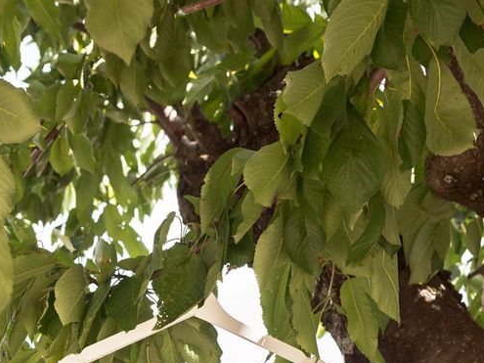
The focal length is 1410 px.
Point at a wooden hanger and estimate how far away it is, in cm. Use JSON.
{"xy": [200, 313], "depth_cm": 216.2}
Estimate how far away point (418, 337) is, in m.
2.727
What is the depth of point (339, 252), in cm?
206.9
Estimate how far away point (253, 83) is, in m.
3.191
